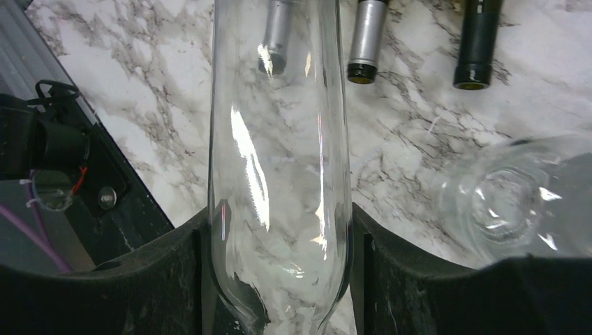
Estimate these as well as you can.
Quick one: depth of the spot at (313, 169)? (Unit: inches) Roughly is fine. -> 4 in
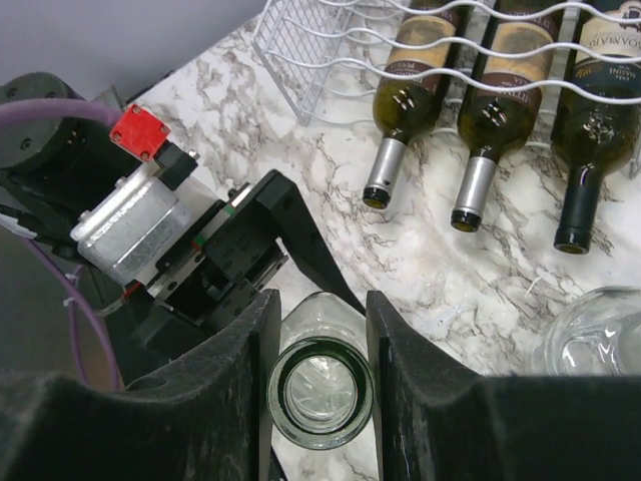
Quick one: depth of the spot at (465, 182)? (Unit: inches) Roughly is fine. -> 16 in
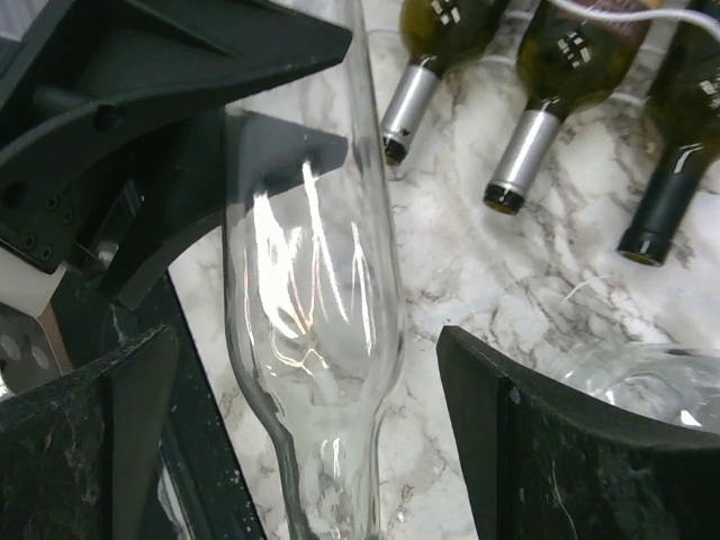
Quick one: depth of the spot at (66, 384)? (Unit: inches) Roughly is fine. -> 4 in
